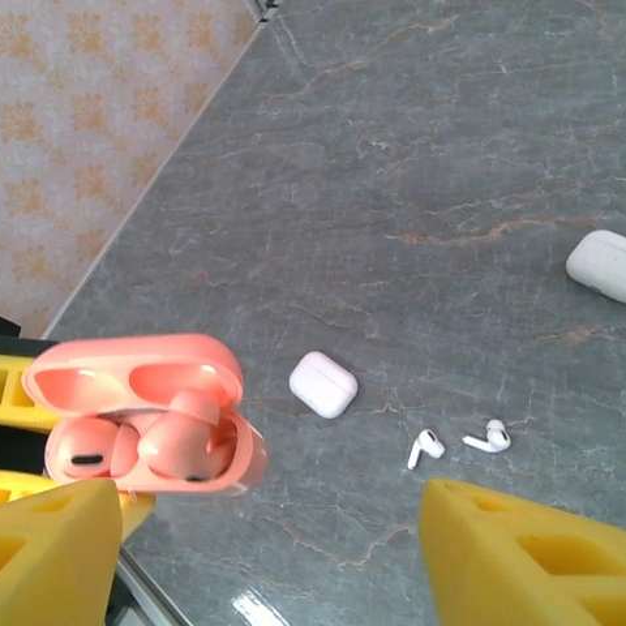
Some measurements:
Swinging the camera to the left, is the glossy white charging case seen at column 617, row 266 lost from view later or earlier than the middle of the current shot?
earlier
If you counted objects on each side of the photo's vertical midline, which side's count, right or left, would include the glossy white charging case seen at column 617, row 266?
right
